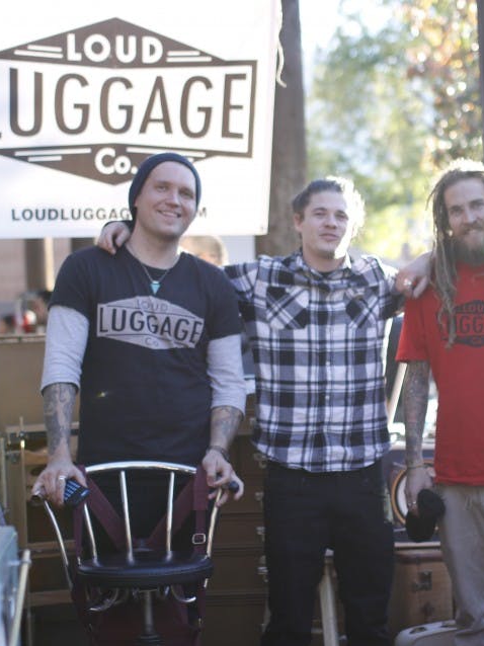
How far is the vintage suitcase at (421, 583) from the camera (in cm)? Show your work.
Edges: (421, 543), (421, 625)
Actual size ≈ 34.3 cm
Size in the image = 625 − 543 = 82 px
Focal length ≈ 1200 px
Depth = focal length × actual size / size in the image = 1200 × 34.3 / 82 = 502.0 cm
